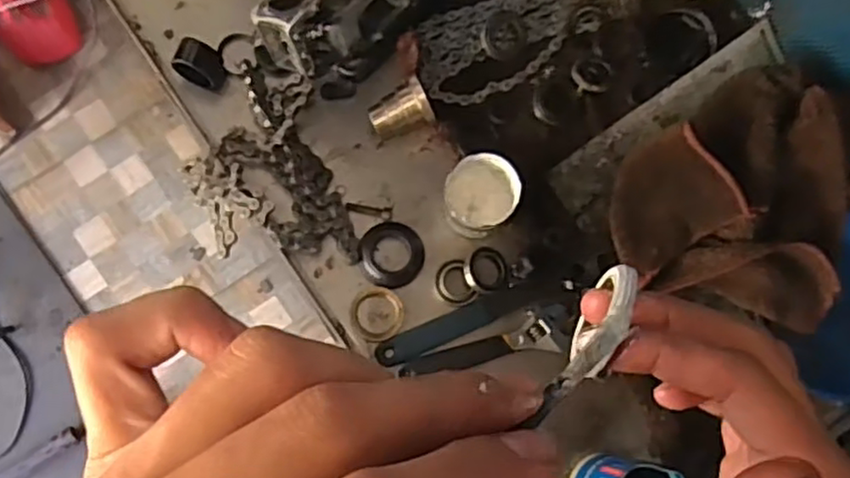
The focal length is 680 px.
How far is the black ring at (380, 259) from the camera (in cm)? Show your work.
Opposite edges: (391, 221), (391, 290)
Real span ≈ 5.3 cm
Span in pixels = 290 − 221 = 69 px
Distance = focal length × real span / span in pixels = 680 × 5.3 / 69 = 52.2 cm
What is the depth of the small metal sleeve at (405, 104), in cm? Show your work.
Opposite edges: (371, 125), (427, 97)
Real span ≈ 4.8 cm
Span in pixels = √((427 − 371)² + (125 − 97)²) = 63 px
Distance = focal length × real span / span in pixels = 680 × 4.8 / 63 = 51.8 cm
